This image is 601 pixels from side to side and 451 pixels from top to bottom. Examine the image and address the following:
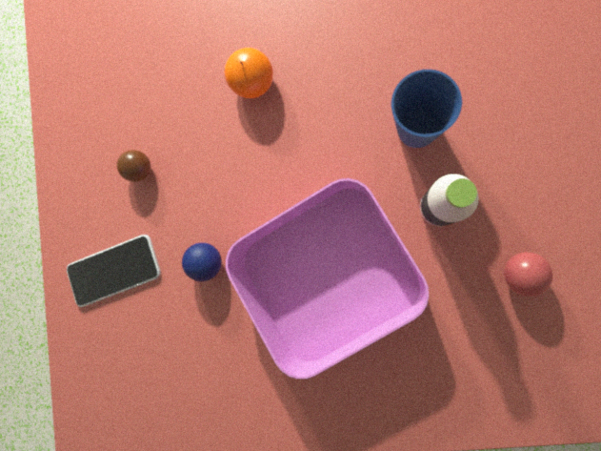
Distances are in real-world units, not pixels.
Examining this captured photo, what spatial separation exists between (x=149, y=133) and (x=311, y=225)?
0.300 metres

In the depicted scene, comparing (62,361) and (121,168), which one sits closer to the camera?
(121,168)

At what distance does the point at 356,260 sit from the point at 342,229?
0.162 ft

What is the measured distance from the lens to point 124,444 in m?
0.682

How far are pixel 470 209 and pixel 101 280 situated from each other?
1.801 ft

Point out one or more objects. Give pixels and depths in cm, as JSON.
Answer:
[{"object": "ball", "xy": [133, 165], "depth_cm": 65.4}, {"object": "cup", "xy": [425, 106], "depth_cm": 61.3}, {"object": "bottle", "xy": [449, 200], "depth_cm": 46.5}, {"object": "phone", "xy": [113, 271], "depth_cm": 69.1}]

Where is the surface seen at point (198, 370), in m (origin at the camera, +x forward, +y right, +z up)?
(0.668, -0.152, -0.216)

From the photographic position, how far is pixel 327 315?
637mm

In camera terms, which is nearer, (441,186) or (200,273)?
(441,186)

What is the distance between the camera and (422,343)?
616 mm

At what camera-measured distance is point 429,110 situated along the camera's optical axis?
0.618 m

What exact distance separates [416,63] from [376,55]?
0.195 ft

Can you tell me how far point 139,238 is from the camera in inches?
27.03

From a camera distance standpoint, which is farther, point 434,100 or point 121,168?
point 121,168

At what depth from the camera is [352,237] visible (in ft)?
2.089

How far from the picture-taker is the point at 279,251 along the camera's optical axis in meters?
0.654

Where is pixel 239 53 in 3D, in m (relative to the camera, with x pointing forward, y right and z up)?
(0.618, -0.086, 0.241)

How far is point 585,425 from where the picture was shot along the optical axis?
1.894ft
